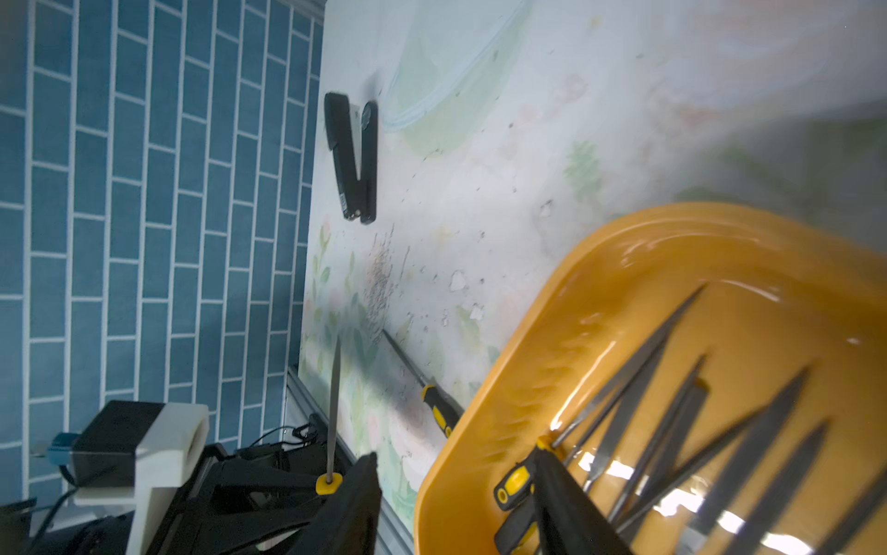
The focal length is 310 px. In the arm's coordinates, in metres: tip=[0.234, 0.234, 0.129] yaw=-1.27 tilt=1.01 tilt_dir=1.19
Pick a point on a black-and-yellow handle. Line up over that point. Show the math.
Black-and-yellow handle: pixel (448, 415)
Spot straight below the gripper: (614, 403)
Gap right in the picture ≈ -0.137 m
Gap up in the picture ≈ -0.035 m
Picture right, in the arm's axes = (cos(yaw), sin(yaw)) = (cos(-1.27), sin(-1.27)) = (0.296, -0.955)
Picture up, in the arm's axes = (-sin(yaw), cos(yaw)) = (0.955, 0.296)
Move = gap right · picture right + gap up · picture up = -0.137 · (0.296, -0.955) + (-0.035) · (0.955, 0.296) = (-0.074, 0.120) m
Target = tip + move = (0.234, 0.234) + (-0.074, 0.120) = (0.160, 0.354) m
Length of the move = √((-0.074)² + 0.120²) = 0.141 m
Already lined up (within 0.02 m)? 0.141 ≥ 0.02, so no
